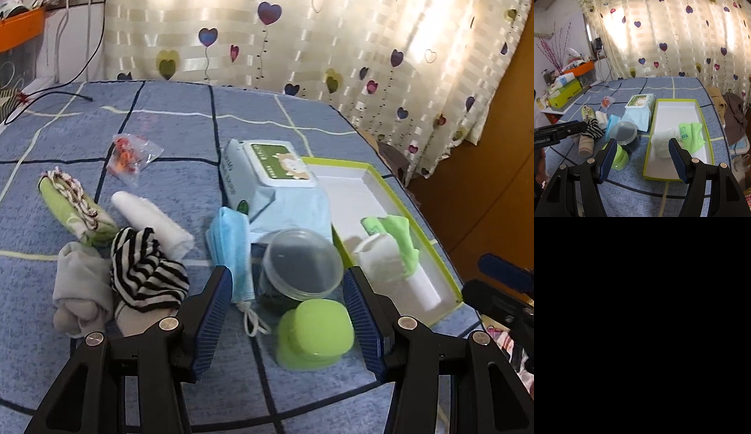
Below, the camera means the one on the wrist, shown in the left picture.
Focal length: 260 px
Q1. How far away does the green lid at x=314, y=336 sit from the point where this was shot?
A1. about 17.3 centimetres

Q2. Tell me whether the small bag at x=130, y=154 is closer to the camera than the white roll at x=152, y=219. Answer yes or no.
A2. no

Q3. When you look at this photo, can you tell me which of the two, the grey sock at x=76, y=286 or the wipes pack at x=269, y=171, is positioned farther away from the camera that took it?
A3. the wipes pack

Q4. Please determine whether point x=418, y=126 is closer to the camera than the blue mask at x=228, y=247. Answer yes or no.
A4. no

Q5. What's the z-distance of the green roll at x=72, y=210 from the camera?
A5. about 20.3 centimetres

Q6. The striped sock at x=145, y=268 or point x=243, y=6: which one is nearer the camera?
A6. the striped sock at x=145, y=268

